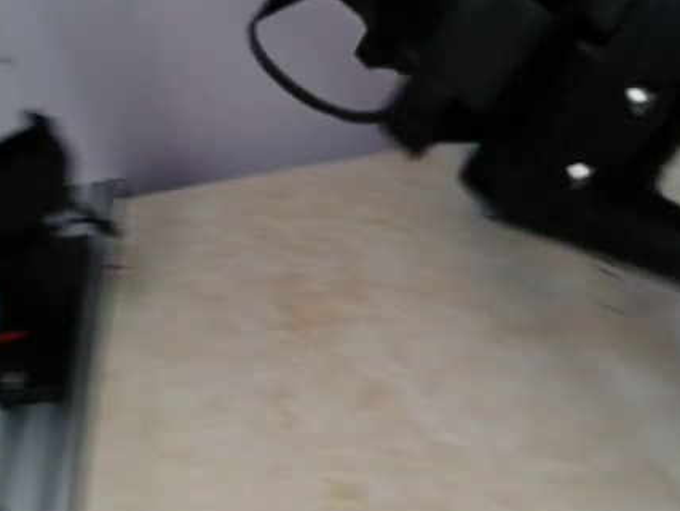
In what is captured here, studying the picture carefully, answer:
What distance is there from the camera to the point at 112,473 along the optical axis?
42.6 cm

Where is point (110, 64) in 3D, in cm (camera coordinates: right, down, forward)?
(-20.3, -17.2, 70.4)

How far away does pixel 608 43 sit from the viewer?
0.17 metres

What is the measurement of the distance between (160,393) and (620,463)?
266mm

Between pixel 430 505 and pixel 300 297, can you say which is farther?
pixel 300 297

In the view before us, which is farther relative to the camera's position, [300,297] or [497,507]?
[300,297]

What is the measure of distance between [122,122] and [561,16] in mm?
616

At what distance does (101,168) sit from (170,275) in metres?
0.21

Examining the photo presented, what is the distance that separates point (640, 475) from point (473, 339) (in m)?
0.14

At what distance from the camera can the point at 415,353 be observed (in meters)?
0.49

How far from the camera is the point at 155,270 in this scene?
60.7 centimetres

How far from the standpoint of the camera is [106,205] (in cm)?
71.3

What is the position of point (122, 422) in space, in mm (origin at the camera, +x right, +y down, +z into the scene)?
(-128, 98, 462)

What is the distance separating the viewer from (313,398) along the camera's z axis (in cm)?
46.4

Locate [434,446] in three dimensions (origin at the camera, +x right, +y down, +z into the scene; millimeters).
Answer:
(51, 100, 422)

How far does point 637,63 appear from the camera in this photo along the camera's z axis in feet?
0.56

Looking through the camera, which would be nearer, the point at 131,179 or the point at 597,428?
the point at 597,428

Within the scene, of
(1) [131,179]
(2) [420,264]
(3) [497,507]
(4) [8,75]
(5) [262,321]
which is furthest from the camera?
(1) [131,179]

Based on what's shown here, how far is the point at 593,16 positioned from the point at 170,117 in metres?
0.61

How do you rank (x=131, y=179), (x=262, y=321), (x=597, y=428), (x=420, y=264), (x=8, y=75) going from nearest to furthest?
(x=597, y=428), (x=8, y=75), (x=262, y=321), (x=420, y=264), (x=131, y=179)

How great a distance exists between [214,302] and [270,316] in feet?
0.15

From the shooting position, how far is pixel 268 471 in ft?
1.37

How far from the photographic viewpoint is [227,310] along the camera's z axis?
550mm
